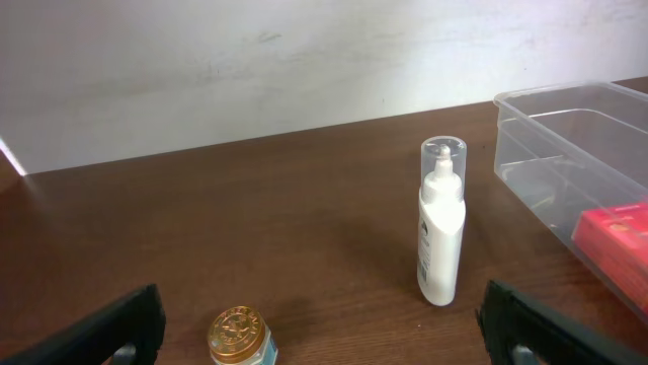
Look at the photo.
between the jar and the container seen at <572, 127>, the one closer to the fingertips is the jar.
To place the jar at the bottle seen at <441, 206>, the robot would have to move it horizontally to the right in the image.
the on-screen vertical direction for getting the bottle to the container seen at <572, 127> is up
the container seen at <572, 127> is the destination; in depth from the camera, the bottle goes farther
